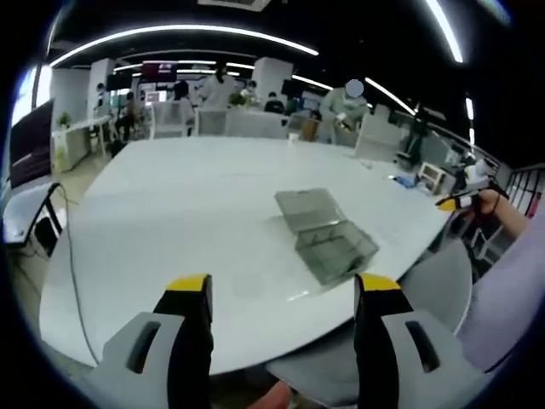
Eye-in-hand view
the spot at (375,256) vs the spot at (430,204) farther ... the spot at (430,204)
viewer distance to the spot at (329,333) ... 226mm
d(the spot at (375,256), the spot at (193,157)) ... 810mm
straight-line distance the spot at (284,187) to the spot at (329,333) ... 493mm
